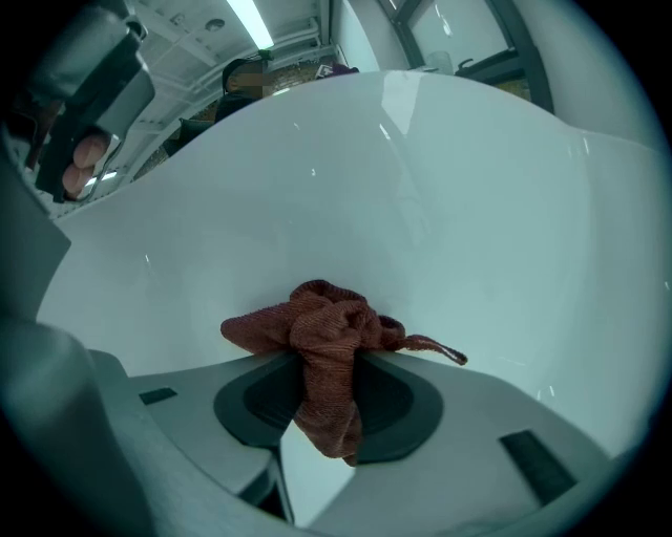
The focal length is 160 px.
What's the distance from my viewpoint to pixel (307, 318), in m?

From where the picture was taken, pixel (307, 318) is about 0.094 m away.

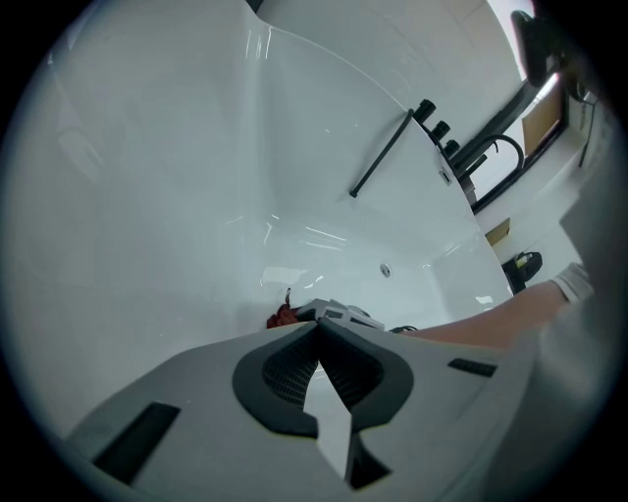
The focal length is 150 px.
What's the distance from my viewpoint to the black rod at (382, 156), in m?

From where the picture was taken, the black rod at (382, 156) is about 0.338 m away.

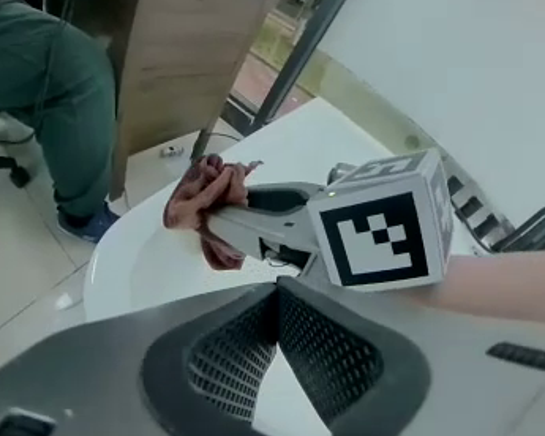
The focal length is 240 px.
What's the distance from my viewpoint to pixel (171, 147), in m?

From where the picture was taken, pixel (171, 147) is about 0.923 m away.

